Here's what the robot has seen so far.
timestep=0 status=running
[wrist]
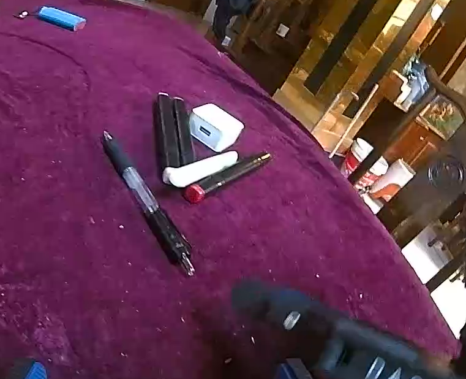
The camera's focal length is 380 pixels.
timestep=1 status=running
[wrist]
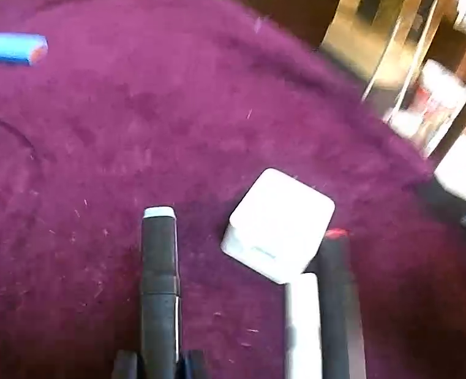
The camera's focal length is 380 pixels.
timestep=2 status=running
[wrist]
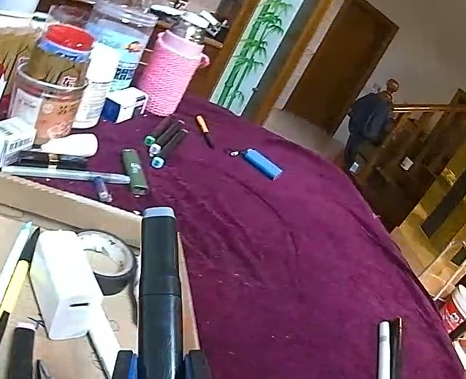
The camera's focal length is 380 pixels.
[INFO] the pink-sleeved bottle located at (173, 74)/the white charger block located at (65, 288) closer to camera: The white charger block.
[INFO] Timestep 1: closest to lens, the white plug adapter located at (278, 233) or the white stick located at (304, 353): The white stick.
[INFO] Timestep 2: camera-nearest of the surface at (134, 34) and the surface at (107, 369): The surface at (107, 369).
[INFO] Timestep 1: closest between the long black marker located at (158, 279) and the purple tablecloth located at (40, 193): The long black marker.
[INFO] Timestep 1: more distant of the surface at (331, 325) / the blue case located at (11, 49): The blue case located at (11, 49).
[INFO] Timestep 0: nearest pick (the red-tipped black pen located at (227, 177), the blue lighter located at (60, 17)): The red-tipped black pen.
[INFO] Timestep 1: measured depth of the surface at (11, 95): 268 millimetres.
